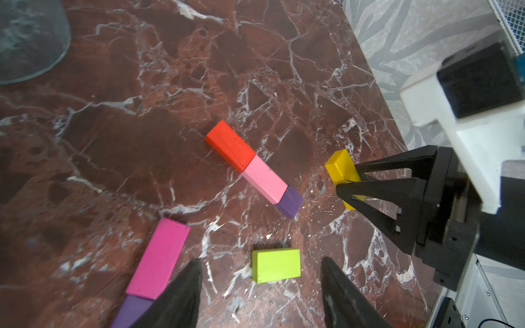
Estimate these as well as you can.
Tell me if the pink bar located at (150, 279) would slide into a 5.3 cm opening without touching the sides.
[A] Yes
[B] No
A

